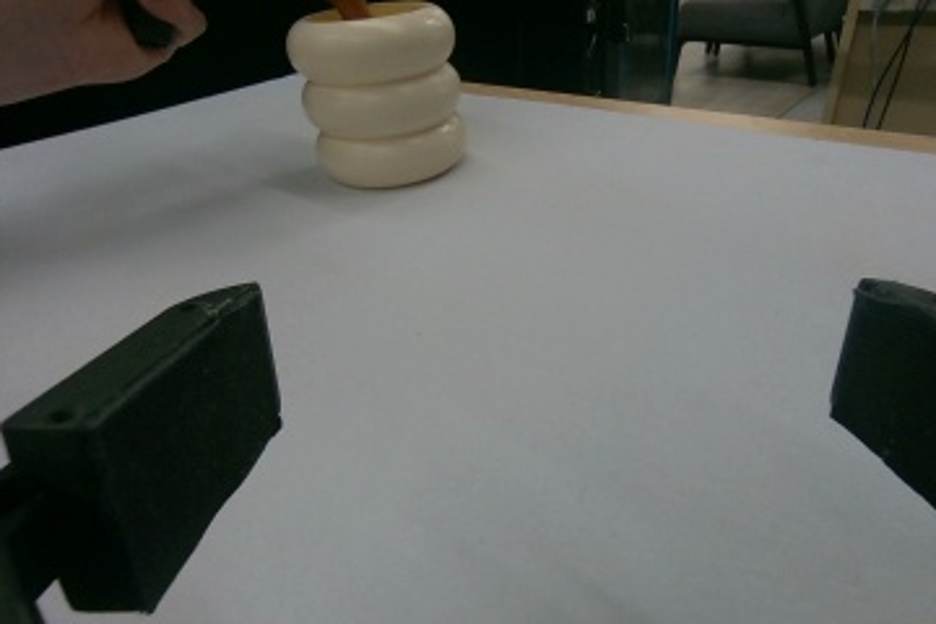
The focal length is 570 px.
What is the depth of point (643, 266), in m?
0.266
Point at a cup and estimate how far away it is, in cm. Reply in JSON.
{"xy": [383, 110], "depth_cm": 33.6}
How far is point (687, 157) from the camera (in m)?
0.377
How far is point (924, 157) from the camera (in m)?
0.342
